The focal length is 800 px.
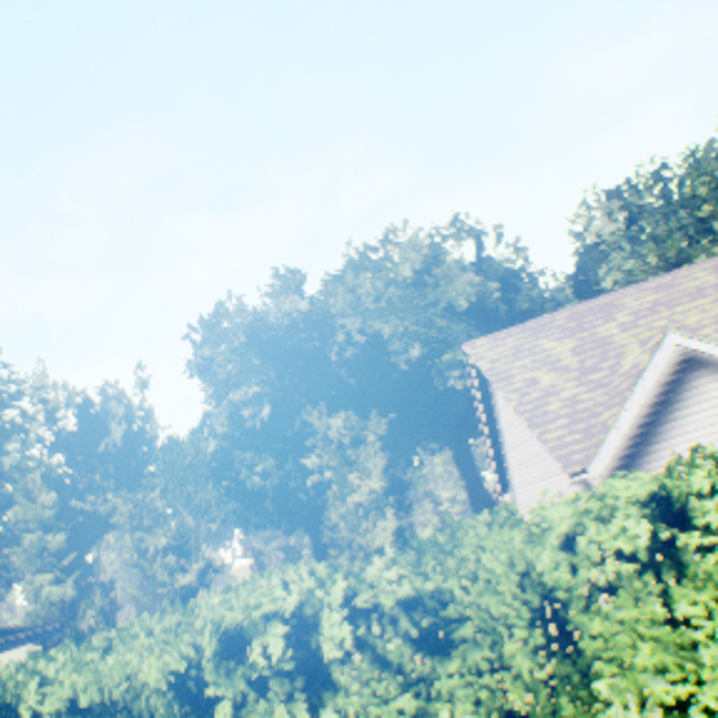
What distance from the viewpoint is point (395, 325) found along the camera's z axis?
6511 centimetres

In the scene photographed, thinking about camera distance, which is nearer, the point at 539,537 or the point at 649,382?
the point at 539,537

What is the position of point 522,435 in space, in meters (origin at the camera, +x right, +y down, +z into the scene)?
(4.27, 2.12, 23.88)

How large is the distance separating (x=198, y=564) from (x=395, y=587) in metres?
40.7

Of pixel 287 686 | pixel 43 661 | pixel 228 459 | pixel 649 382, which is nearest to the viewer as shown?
pixel 287 686

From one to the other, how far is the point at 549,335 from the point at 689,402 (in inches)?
208

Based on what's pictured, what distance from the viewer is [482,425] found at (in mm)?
26744

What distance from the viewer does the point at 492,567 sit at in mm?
8496

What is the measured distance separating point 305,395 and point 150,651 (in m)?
50.9

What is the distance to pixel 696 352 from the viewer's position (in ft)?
63.9

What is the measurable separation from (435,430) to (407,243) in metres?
17.3

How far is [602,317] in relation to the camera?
2402 cm

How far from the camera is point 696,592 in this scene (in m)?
8.75

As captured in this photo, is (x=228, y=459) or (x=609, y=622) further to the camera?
(x=228, y=459)

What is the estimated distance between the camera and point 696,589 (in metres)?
8.80

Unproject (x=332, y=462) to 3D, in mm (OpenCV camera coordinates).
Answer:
(-1350, 4215, 33070)

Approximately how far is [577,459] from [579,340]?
5.22 meters

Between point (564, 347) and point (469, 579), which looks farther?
point (564, 347)

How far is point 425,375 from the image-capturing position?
66.2 meters

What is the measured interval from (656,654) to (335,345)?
51.3 metres

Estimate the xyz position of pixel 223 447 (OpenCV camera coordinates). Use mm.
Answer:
(-10337, 6563, 58145)

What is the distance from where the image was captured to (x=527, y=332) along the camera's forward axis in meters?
24.4

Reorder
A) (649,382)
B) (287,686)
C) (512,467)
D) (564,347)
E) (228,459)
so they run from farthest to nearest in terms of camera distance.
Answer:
(228,459)
(512,467)
(564,347)
(649,382)
(287,686)
